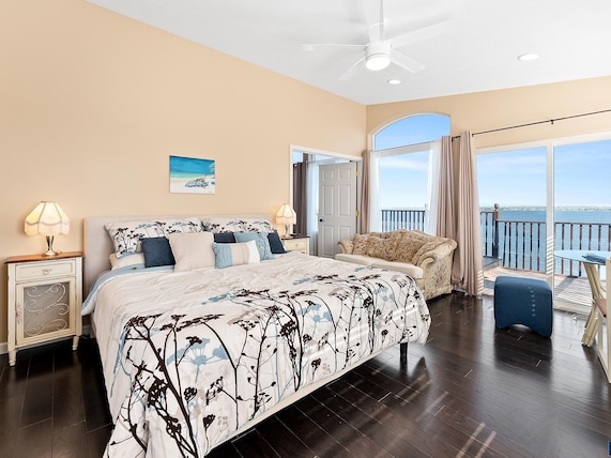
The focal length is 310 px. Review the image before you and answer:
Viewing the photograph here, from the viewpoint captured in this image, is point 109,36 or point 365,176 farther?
point 365,176

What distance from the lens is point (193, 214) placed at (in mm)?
3768

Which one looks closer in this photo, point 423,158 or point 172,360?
point 172,360

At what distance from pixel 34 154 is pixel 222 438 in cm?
291

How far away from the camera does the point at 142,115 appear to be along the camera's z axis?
11.0 feet

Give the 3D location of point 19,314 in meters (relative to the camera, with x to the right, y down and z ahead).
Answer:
(-2.32, 0.69, 2.61)

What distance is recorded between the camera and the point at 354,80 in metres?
4.52

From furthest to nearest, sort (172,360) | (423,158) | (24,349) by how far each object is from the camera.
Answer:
1. (423,158)
2. (24,349)
3. (172,360)

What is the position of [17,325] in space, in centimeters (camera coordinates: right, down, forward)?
(-234, 79, 261)

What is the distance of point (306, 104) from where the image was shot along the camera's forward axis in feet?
16.0

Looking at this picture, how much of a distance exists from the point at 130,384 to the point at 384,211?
5251 mm

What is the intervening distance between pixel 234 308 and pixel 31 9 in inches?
128

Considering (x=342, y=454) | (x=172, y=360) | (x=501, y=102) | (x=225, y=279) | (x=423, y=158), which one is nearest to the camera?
(x=172, y=360)

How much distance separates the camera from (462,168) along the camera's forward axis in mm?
4460

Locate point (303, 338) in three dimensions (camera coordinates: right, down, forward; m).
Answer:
(-0.01, 0.64, 1.83)

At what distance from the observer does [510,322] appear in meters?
3.15

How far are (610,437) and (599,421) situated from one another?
14cm

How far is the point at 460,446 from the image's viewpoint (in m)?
1.64

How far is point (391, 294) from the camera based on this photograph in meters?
2.41

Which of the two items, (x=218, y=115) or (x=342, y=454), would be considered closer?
(x=342, y=454)

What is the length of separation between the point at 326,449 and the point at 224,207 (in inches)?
119

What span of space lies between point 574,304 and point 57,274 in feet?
18.2

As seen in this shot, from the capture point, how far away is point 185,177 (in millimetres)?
3676
